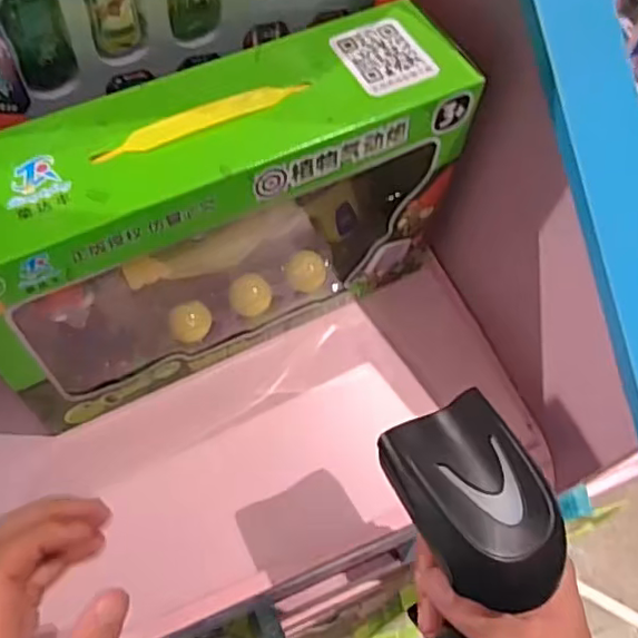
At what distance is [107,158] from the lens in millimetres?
345

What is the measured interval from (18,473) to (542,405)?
39.3 cm

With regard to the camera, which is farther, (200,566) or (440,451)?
(200,566)

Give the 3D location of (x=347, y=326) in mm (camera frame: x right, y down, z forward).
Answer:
(24, 6, 540)

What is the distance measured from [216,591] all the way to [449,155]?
327 millimetres

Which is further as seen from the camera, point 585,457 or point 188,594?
point 585,457

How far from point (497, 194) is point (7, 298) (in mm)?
333

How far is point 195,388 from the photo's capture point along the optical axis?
50.7cm

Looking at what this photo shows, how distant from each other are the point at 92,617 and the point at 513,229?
35.9 cm

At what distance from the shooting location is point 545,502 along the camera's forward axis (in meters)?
0.313

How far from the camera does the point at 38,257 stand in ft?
1.055

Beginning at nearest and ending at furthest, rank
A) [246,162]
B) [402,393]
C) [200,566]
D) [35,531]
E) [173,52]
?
[35,531], [246,162], [173,52], [200,566], [402,393]

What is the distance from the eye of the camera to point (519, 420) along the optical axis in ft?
1.703

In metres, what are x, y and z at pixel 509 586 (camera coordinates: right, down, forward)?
(0.088, 0.124, 0.307)

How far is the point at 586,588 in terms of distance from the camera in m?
1.610

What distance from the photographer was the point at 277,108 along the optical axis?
0.370 m

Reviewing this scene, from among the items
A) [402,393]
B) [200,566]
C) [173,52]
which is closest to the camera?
[173,52]

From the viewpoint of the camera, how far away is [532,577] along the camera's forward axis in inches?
12.19

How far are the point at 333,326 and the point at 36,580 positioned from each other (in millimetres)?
285

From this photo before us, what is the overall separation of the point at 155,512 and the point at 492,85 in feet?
1.243

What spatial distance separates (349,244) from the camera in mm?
515

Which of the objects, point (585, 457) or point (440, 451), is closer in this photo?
point (440, 451)

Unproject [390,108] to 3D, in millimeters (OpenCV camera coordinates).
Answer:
(40, -120, 374)
